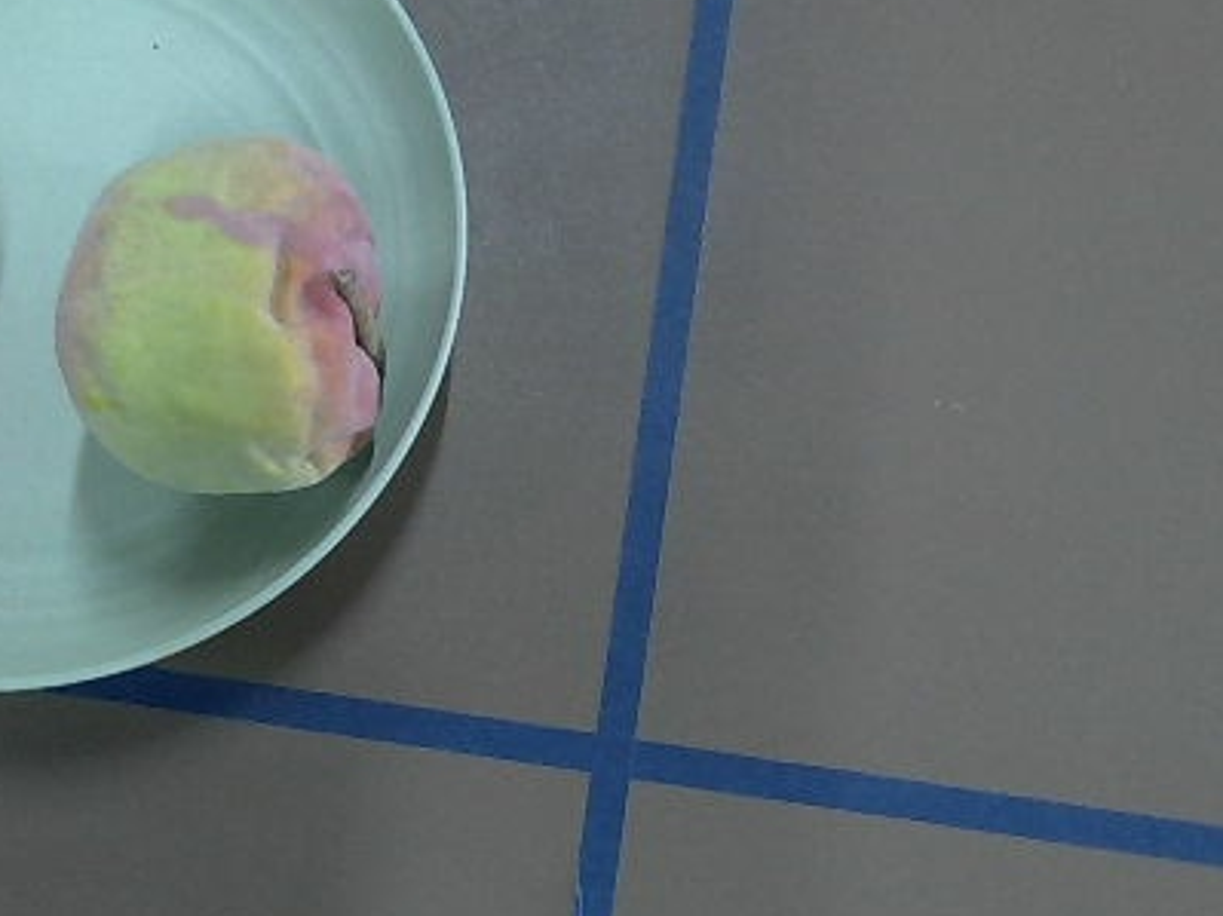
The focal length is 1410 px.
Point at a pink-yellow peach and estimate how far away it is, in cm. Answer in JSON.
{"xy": [222, 314], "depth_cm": 30.1}
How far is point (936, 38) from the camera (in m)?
0.390
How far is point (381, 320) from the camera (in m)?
0.341
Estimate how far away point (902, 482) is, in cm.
37.3
